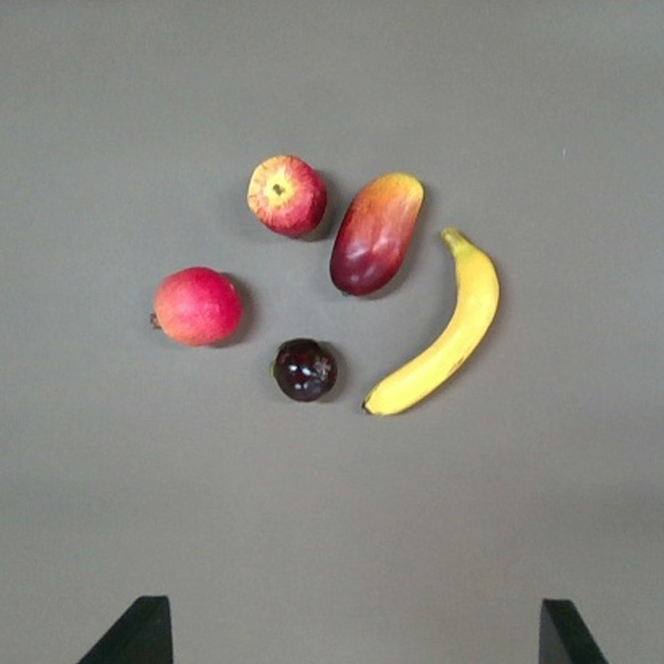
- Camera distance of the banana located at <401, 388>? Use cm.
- approximately 58.2 cm
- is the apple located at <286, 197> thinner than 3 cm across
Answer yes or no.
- no
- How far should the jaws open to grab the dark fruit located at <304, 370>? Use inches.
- approximately 2.2 in
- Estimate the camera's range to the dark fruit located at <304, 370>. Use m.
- approximately 0.579 m
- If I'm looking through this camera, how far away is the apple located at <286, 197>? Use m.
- approximately 0.558 m
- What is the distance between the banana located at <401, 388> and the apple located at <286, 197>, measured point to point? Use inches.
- approximately 7.9 in
